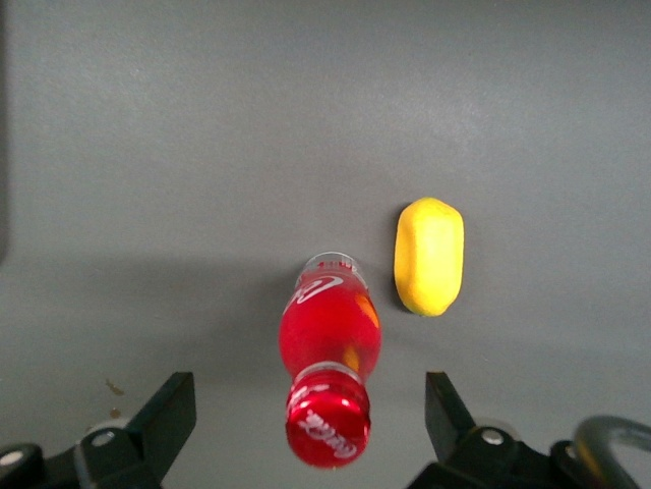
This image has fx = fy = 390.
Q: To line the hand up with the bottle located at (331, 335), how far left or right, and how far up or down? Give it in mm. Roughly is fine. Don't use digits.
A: right ten millimetres and up fifteen millimetres
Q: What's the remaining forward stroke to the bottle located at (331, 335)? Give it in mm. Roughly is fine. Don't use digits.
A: nine millimetres
